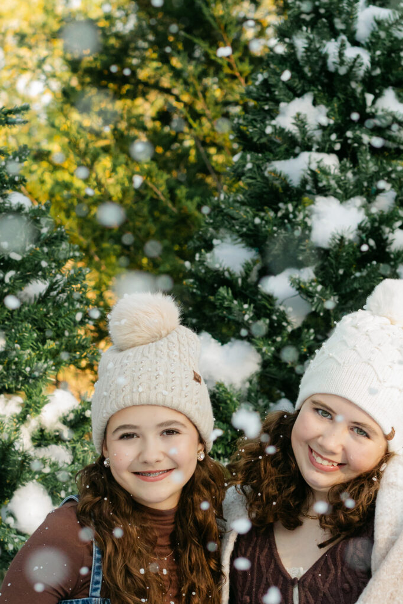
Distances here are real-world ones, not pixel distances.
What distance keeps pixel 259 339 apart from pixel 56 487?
810 millimetres

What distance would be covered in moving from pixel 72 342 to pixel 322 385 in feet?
4.98

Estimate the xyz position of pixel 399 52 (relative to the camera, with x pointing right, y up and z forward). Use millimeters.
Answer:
(679, 858, 3911)

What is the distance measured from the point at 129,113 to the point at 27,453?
406 centimetres

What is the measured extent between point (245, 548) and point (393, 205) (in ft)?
5.42

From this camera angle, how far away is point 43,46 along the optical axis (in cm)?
1039

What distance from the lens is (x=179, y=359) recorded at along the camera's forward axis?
247 centimetres

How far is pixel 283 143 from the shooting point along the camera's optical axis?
153 inches

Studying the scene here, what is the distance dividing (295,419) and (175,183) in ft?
13.3

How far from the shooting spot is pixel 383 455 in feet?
8.17

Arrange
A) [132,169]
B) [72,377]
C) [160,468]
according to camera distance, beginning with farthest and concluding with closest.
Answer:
1. [72,377]
2. [132,169]
3. [160,468]

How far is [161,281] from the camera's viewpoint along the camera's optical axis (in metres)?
6.05

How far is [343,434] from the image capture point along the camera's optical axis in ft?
8.03

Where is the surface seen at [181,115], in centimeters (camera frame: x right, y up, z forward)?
(-13, 121, 731)

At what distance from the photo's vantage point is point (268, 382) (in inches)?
147

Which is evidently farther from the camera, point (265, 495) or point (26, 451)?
point (26, 451)

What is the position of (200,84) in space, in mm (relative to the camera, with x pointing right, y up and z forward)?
(-11, 1246, 6459)

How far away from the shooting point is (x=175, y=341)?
2.50 meters

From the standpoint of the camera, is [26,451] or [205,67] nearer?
[26,451]

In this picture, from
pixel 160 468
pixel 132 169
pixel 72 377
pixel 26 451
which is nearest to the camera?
pixel 160 468

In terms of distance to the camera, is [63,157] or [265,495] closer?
[265,495]

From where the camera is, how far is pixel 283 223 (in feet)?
12.3

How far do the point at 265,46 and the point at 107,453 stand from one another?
4.51m
